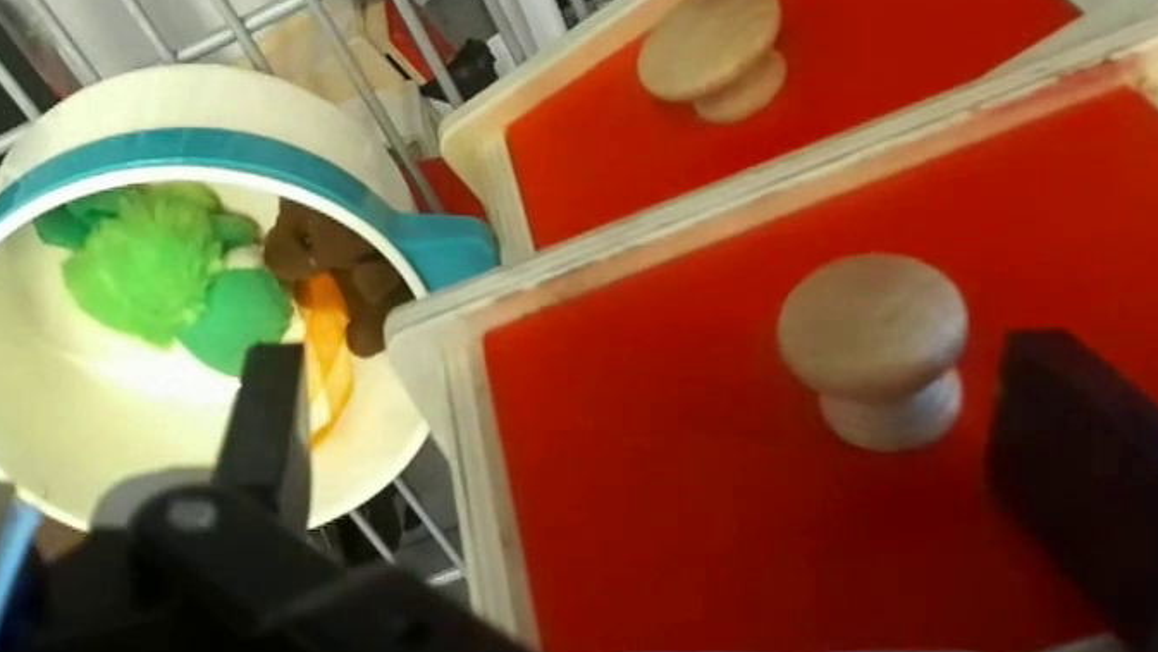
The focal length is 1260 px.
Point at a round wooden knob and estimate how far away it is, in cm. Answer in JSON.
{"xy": [709, 64], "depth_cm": 26.6}
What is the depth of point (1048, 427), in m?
0.15
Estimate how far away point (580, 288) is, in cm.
22.7
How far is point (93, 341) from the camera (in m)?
0.34
